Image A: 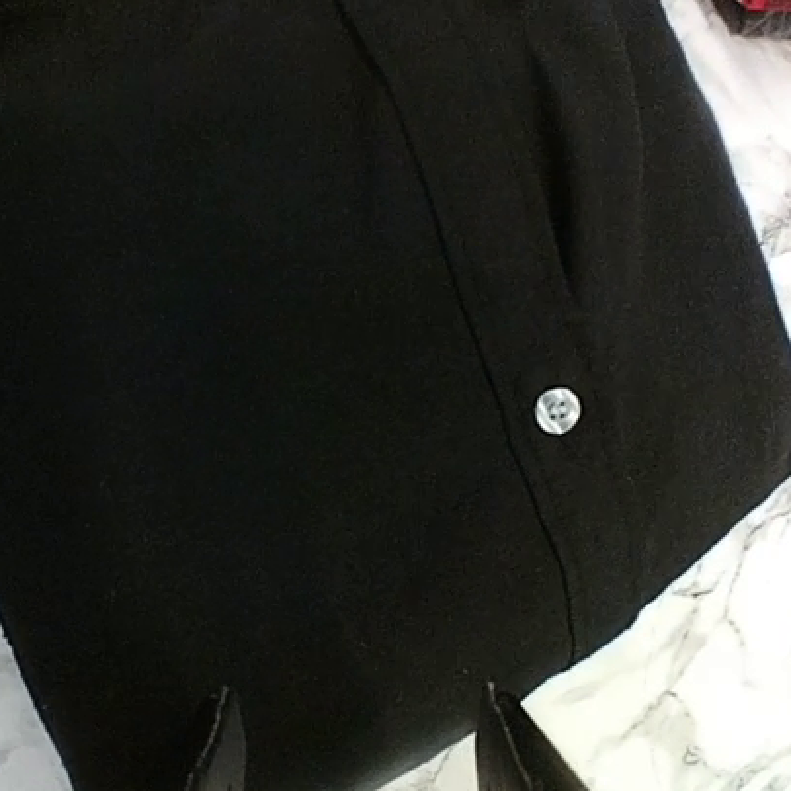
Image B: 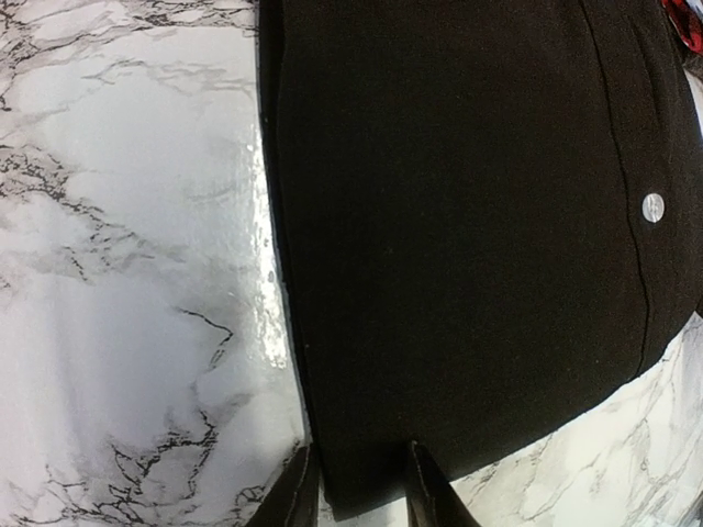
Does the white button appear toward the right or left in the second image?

right

